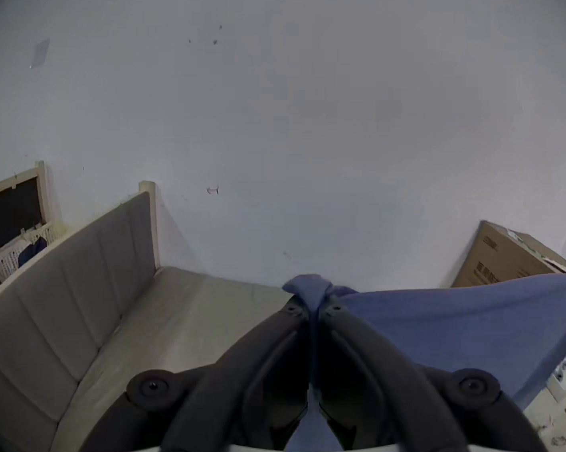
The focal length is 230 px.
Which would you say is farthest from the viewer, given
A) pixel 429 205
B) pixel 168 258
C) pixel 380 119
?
pixel 168 258

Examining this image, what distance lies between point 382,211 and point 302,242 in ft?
1.125

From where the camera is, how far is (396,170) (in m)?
0.766

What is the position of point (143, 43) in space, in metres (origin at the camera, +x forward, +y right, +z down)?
(0.580, -0.573, -0.673)

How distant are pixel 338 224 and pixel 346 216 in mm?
45

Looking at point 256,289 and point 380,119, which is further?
point 256,289

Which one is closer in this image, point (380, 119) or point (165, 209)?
point (380, 119)

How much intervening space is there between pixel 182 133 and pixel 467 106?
3.729 ft

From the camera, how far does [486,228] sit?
0.805m

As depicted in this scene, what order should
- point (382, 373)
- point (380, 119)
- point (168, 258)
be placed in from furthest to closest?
point (168, 258) > point (380, 119) > point (382, 373)

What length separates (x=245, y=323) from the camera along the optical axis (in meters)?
0.780

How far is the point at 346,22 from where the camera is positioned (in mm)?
543

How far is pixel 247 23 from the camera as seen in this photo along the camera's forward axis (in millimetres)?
567

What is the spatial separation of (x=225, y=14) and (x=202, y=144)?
49.3 centimetres

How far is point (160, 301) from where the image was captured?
77.9 cm

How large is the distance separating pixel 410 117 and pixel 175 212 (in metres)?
0.990

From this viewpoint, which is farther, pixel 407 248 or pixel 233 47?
pixel 407 248

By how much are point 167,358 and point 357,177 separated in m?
0.891

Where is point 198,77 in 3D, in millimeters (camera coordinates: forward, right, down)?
(655, -318, -512)

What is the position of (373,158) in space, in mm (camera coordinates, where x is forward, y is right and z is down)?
(754, 327, -243)

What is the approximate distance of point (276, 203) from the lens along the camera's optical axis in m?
0.846

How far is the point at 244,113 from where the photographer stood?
711 millimetres

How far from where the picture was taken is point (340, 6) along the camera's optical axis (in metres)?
0.515
